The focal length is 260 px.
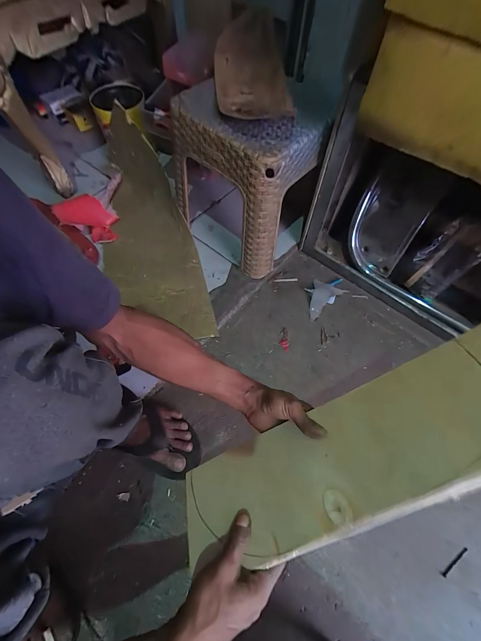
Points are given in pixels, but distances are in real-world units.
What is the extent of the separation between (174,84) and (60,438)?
0.834m

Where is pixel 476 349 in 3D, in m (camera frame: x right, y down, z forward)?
(0.315, 0.042, 0.335)

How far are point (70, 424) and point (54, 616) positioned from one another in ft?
1.615

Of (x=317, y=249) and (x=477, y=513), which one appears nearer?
(x=477, y=513)

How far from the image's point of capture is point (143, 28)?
0.827 metres

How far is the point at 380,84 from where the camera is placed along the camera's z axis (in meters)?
0.460

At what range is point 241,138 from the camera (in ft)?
1.795

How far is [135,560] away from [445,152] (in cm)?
86.0

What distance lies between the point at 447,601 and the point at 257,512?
0.448m

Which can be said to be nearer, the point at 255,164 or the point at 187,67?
the point at 255,164

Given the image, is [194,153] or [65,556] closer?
[65,556]

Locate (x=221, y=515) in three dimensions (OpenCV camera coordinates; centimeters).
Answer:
(-2.5, 27.4, 33.8)

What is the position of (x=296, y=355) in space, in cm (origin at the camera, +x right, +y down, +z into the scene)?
(14.3, 9.7, 64.9)

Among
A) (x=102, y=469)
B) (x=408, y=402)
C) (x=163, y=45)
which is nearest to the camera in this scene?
(x=408, y=402)

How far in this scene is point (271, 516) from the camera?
12.10 inches

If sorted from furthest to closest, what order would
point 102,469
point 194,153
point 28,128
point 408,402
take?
point 28,128 > point 194,153 > point 102,469 > point 408,402

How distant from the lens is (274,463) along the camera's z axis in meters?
0.358

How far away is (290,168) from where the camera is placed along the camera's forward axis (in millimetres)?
565

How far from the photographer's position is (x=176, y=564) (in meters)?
0.435

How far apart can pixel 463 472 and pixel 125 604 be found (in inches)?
22.17

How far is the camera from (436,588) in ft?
1.364

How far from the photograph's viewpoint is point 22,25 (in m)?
0.601

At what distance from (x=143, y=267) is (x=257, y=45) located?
578 mm
